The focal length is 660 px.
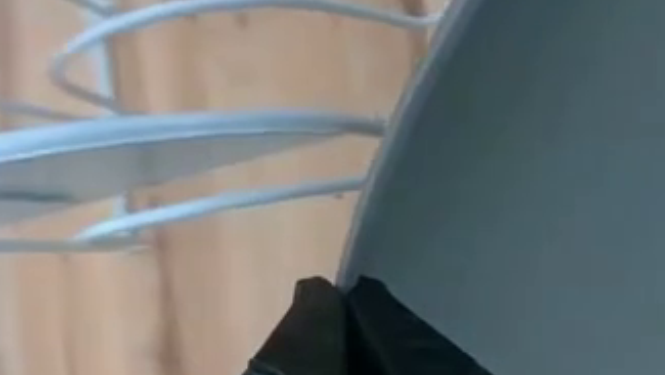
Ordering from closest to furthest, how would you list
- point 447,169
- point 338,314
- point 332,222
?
point 338,314 < point 447,169 < point 332,222

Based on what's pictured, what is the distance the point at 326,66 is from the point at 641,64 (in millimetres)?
243

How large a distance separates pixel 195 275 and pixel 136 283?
4.6cm

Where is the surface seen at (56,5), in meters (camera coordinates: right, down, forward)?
(-0.193, -0.127, 0.450)

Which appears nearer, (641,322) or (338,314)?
(338,314)

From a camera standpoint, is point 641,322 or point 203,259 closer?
point 641,322

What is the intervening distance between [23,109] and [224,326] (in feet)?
0.72

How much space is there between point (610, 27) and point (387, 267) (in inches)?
2.33

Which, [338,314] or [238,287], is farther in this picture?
[238,287]

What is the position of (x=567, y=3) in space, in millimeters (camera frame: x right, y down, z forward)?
(40, -32, 118)

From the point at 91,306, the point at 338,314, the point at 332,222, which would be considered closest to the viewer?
the point at 338,314

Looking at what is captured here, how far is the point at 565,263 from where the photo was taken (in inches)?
5.37

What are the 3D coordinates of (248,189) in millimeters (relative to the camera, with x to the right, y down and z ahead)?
(-48, 1, 375)

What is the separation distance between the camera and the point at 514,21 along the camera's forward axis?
11.5 centimetres

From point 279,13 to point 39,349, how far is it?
0.28m

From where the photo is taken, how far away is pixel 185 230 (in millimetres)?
393

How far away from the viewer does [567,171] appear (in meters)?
0.13

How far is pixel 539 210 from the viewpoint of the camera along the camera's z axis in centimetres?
13.2

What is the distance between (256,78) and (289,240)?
0.309ft

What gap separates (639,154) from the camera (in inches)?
5.32

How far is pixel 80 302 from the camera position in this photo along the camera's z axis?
0.43m

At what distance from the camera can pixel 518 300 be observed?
13.5 cm

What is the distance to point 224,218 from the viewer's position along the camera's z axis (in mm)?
382
